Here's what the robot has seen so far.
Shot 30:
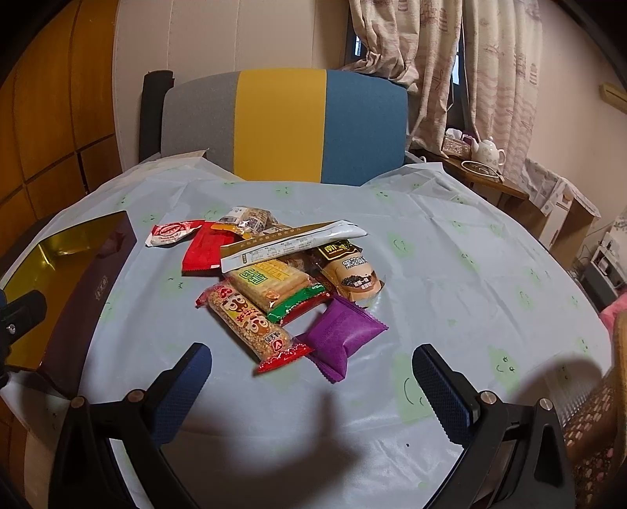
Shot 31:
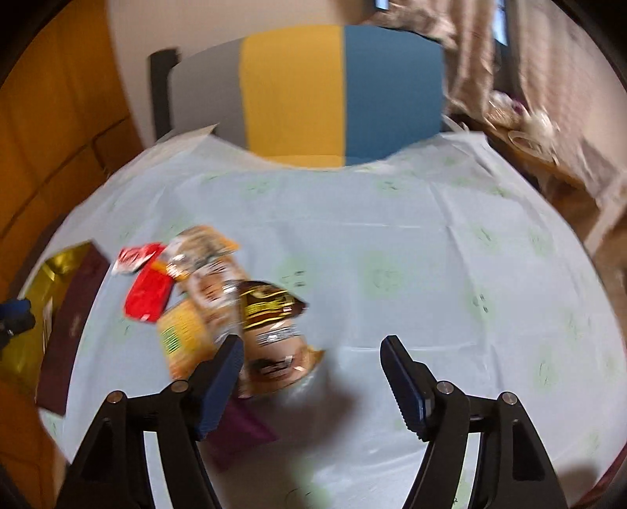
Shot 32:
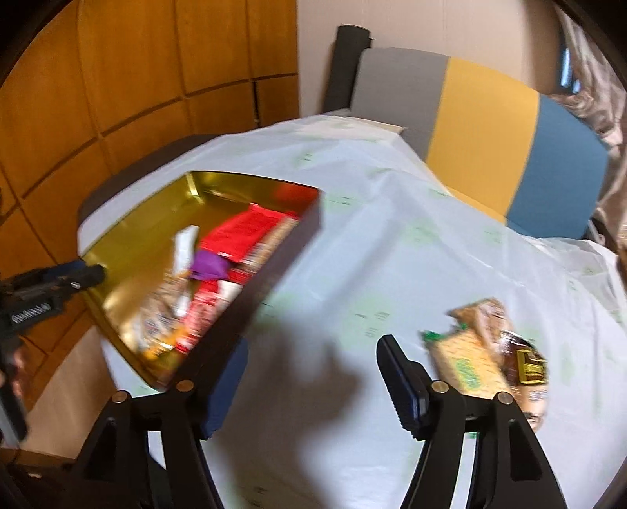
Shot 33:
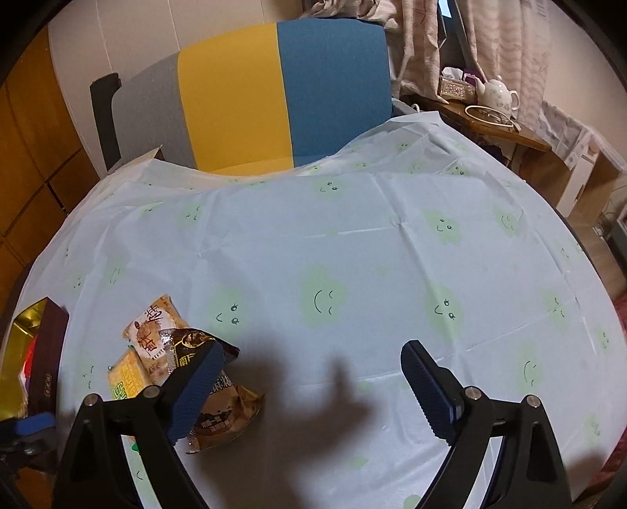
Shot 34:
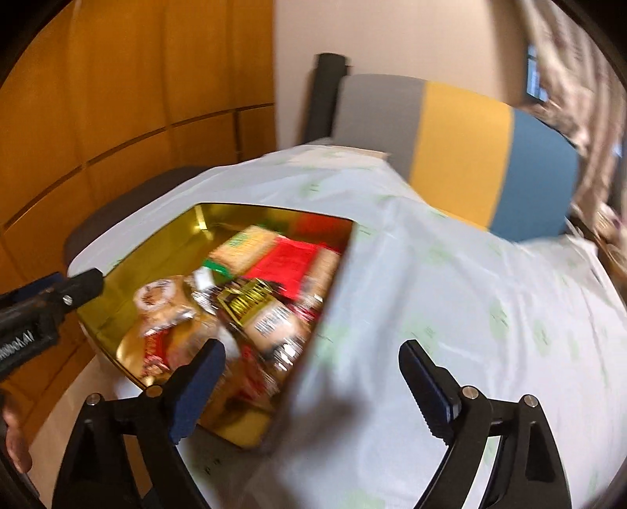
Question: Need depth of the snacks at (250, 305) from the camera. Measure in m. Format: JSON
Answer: {"estimate_m": 0.193}

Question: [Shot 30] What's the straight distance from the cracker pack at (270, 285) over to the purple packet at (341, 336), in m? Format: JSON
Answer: {"estimate_m": 0.080}

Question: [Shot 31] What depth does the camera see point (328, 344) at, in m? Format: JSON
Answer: {"estimate_m": 0.217}

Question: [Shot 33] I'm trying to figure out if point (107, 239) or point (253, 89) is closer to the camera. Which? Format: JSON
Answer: {"estimate": "point (107, 239)"}

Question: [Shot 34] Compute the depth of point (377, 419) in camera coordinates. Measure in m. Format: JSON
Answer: {"estimate_m": 0.166}

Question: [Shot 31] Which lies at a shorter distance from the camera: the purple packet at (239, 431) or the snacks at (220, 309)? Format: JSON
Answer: {"estimate": "purple packet"}

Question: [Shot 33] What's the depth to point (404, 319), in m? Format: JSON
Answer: {"estimate_m": 0.214}

